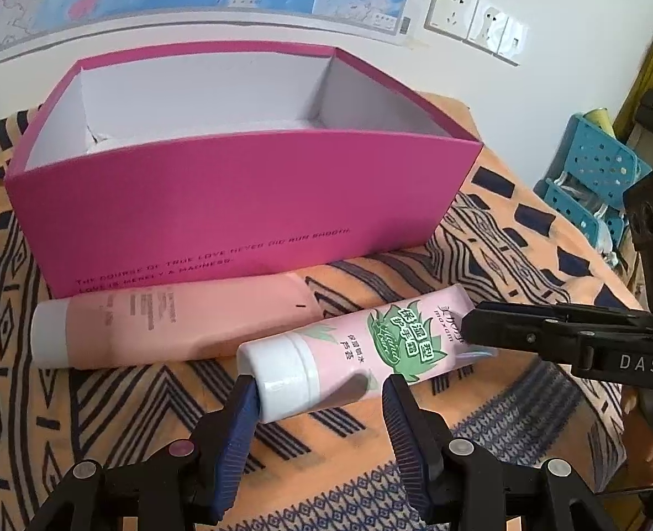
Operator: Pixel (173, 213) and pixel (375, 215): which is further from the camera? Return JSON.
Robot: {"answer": "pixel (375, 215)"}
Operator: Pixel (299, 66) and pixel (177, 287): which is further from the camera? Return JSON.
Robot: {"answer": "pixel (299, 66)"}
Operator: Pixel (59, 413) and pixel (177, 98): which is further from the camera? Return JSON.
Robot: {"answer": "pixel (177, 98)"}
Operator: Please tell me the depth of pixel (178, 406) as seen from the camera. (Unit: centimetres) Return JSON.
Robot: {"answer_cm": 14.9}
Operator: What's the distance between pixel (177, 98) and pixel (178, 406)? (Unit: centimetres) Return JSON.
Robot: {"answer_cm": 31.1}
